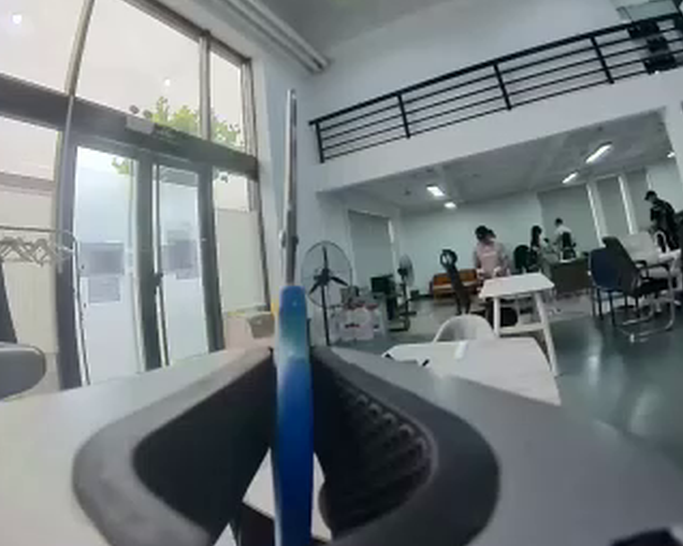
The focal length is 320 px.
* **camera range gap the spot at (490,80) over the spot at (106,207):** 1.42 m
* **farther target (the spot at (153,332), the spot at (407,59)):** the spot at (407,59)
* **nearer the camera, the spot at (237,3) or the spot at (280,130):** the spot at (237,3)
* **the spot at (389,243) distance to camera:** 7.49 m
